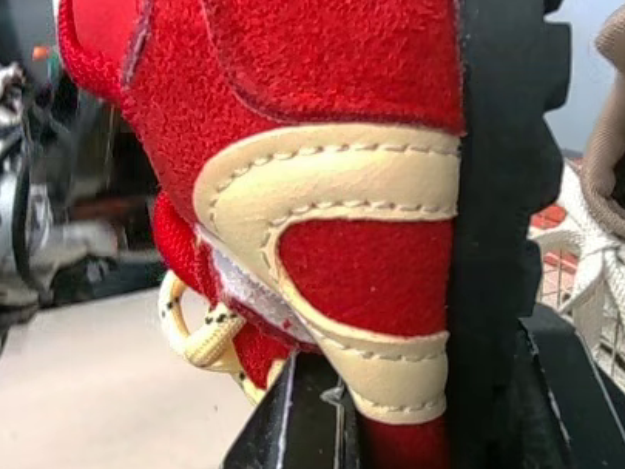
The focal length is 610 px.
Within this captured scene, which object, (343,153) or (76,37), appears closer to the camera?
(343,153)

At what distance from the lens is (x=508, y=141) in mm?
60

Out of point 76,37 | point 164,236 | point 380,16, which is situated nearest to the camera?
point 380,16

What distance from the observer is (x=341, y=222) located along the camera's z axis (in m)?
0.06

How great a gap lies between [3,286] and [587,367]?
0.28 meters

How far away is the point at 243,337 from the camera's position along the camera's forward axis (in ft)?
0.32

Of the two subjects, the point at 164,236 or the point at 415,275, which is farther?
the point at 164,236

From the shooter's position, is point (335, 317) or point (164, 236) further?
point (164, 236)

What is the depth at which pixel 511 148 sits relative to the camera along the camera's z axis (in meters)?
0.06

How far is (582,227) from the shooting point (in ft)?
0.73

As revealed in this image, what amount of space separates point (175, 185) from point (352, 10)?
1.11 inches

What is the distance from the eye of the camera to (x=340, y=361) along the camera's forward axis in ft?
0.22

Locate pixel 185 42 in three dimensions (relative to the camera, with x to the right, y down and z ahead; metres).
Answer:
(-0.013, -0.020, 0.064)

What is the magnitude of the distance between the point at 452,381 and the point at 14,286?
0.880ft

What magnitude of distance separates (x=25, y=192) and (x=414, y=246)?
0.24 metres

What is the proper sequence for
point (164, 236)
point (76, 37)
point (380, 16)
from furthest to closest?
point (164, 236) → point (76, 37) → point (380, 16)

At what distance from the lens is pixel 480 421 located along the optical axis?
0.07m

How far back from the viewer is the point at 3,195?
0.888ft

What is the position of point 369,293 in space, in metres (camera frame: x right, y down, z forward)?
(0.006, 0.006, 0.062)

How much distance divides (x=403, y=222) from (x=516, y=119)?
16mm

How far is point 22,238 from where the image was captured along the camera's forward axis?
0.27 m

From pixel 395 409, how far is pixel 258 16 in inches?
1.71

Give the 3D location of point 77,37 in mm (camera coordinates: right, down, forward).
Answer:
(-30, -25, 82)
